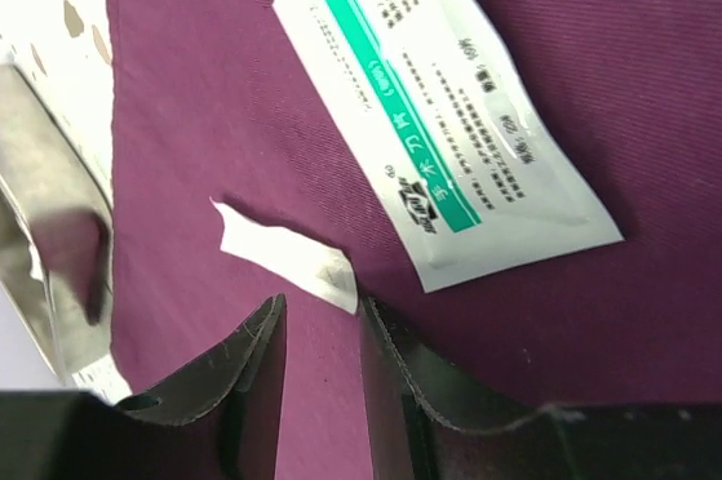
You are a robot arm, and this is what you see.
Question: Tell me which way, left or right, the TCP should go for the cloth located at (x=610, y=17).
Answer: right

